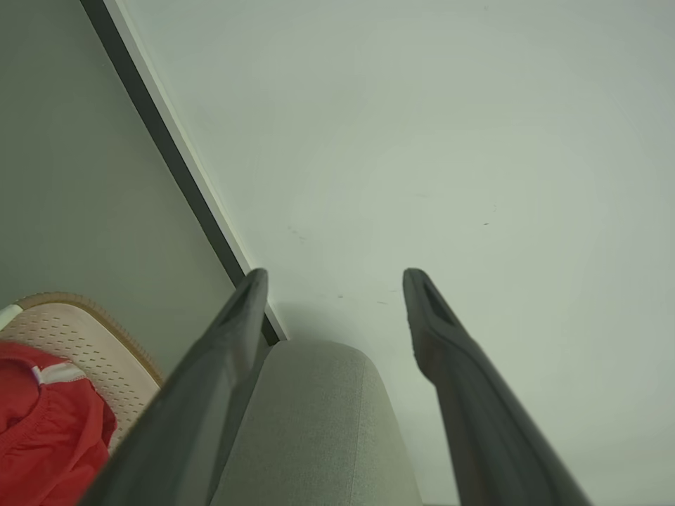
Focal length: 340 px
<question>Is pixel (518,47) or pixel (343,424) the nearer one?</question>
<answer>pixel (518,47)</answer>
<question>Depth of pixel (84,202) from the viewer? In cm, please. Digits only.</question>
<answer>50.8</answer>
<question>Looking at this photo, what's the depth of pixel (569,228)? In cm, please. Digits only.</question>
<answer>65.1</answer>
<question>How far does pixel (625,314) lie from the point of view of this shot? In cm, please. Digits only.</question>
<answer>74.2</answer>
<question>Is pixel (346,344) in front of pixel (309,382), as seen from the camera?</question>
<answer>no</answer>
<question>What is the distance between pixel (625,314) and pixel (84,202), measured point to point? In cm, please. Digits only.</question>
<answer>108.0</answer>
<question>Find the distance between pixel (346,344) and pixel (518,47). In cm, please. Digits only.</question>
<answer>69.4</answer>
